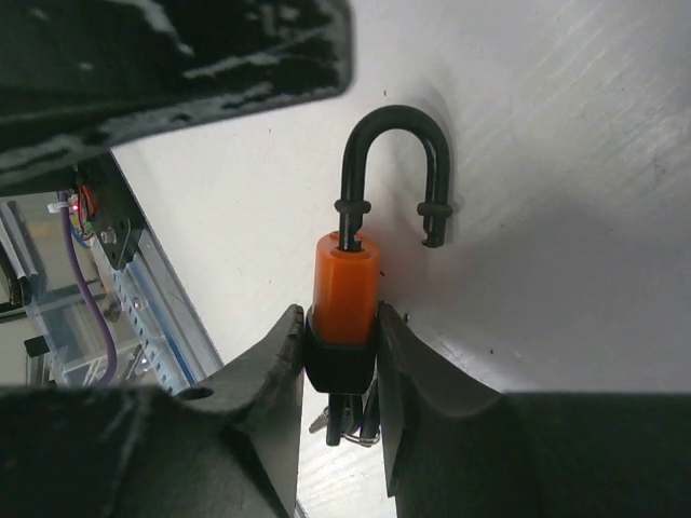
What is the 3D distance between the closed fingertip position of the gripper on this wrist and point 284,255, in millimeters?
52

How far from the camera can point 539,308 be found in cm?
11.8

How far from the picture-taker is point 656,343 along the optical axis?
0.101 metres

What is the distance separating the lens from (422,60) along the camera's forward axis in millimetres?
123

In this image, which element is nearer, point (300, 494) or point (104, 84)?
point (104, 84)

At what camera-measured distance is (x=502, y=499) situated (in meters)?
0.039

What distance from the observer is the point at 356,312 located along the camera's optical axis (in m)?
0.122

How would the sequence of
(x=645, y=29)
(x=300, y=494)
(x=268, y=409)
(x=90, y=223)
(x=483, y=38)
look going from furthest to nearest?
(x=90, y=223) > (x=300, y=494) > (x=483, y=38) > (x=645, y=29) > (x=268, y=409)

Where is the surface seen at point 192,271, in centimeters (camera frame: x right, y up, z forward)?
(-9.3, -0.6, 25.3)

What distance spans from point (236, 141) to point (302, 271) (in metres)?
0.068

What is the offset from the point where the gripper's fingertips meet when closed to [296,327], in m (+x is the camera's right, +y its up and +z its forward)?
(-0.013, -0.001, -0.032)

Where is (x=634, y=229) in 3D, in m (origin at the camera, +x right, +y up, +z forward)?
(0.068, 0.008, 0.098)

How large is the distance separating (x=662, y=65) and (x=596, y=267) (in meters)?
0.047

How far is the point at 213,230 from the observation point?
0.226m

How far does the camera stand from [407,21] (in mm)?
123

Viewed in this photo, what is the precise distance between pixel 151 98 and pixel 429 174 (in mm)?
89

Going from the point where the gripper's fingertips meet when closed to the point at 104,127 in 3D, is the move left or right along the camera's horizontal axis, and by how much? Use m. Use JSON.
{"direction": "left", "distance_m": 0.027}

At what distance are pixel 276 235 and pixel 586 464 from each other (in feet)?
0.554

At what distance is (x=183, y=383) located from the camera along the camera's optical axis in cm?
30.5

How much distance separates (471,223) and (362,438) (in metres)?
0.087

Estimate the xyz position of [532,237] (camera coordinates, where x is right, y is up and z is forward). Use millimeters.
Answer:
(51, 7, 115)

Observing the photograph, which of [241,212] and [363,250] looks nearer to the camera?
[363,250]

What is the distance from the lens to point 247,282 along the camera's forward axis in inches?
8.47

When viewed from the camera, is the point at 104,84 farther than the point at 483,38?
No

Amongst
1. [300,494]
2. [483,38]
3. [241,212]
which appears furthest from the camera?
[300,494]

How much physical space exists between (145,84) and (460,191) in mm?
96

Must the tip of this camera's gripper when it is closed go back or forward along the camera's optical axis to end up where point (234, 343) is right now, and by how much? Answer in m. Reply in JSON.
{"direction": "forward", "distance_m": 0.089}
